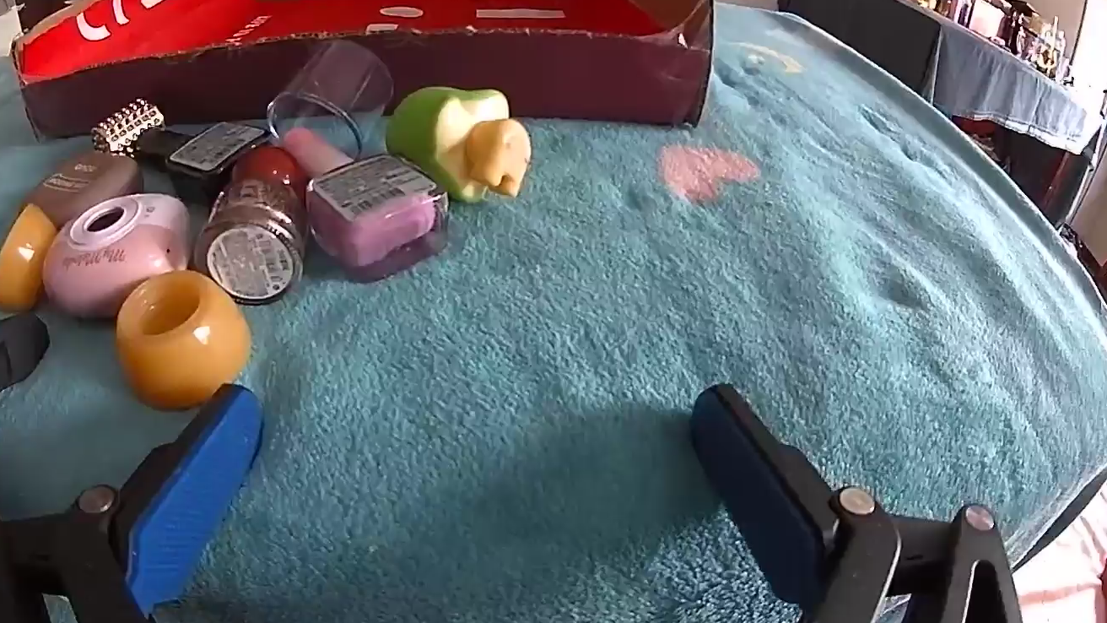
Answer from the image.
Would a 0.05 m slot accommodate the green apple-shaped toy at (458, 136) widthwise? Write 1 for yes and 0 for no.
1
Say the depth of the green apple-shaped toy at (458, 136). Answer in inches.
I'd estimate 6.0 in.
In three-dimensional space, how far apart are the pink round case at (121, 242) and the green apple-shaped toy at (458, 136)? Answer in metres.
That's roughly 0.105 m.
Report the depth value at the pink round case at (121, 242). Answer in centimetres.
I'd say 12.2 cm.
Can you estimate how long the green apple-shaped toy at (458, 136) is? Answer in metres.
0.048 m.
